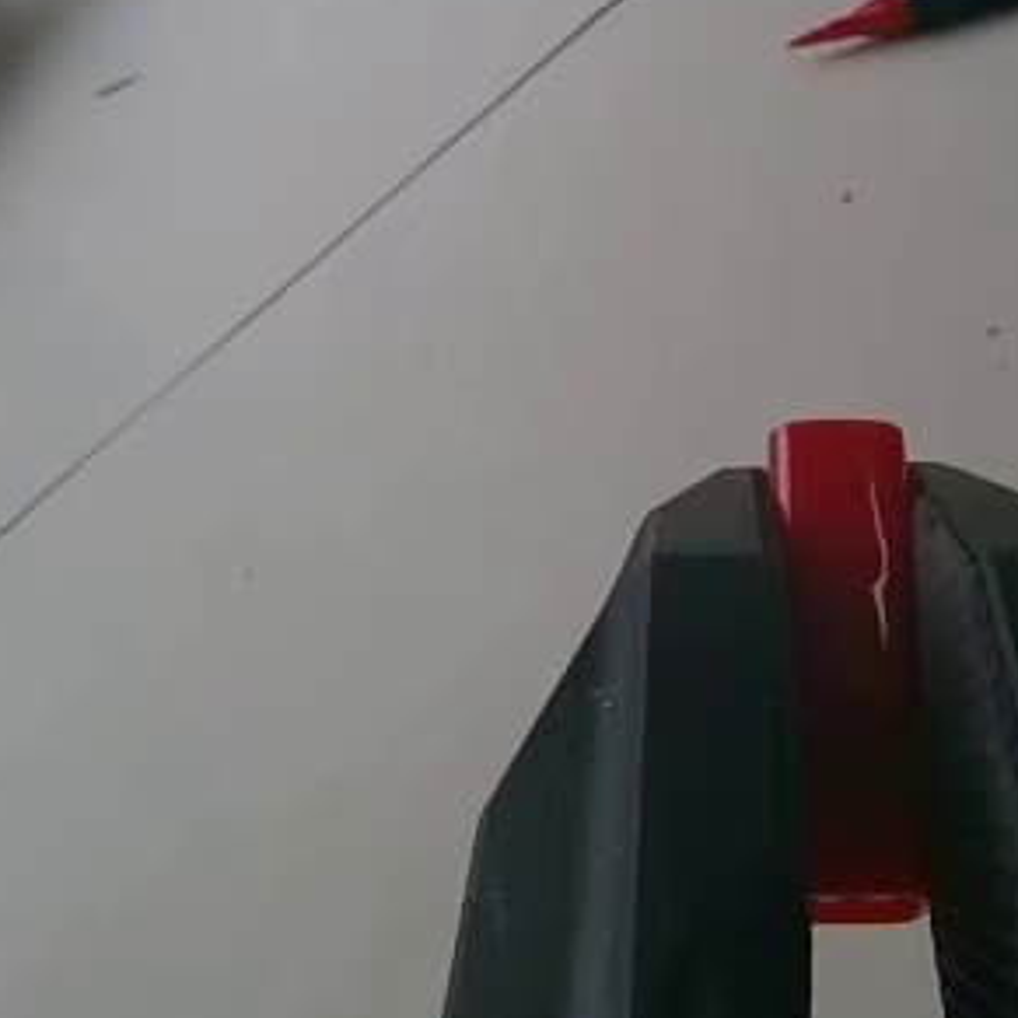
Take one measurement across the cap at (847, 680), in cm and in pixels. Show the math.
True span ≈ 3.3 cm
Edge pixels: (838, 419), (857, 923)
Span in pixels = √((857 - 838)² + (923 - 419)²) = 504 px
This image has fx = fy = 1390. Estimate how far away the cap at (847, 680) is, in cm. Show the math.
Depth = focal length × true span / span in pixels = 1390 × 3.3 / 504 = 9.1 cm
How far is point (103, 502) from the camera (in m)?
0.261
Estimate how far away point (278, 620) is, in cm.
22.9
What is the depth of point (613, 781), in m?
0.065
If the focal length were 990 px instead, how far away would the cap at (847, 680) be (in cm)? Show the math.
Depth = focal length × true span / span in pixels = 990 × 3.3 / 504 = 6.5 cm
